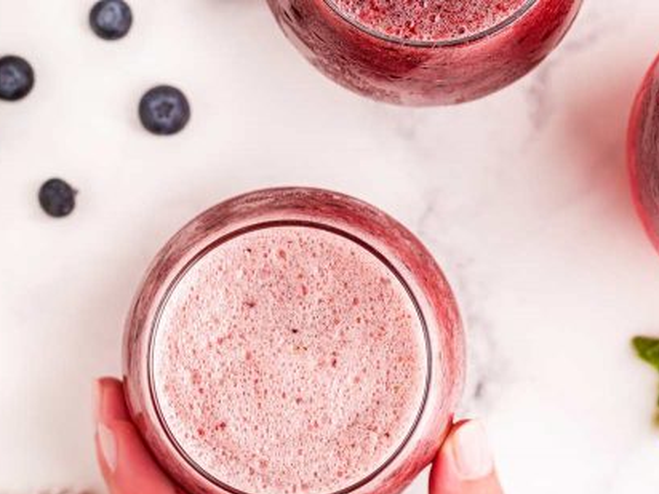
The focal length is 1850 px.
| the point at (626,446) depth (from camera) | 56 cm |
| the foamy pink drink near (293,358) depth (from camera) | 46 cm |
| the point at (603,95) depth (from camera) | 55 cm |
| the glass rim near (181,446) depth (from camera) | 46 cm |
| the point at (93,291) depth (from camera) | 56 cm |
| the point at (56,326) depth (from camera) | 56 cm |
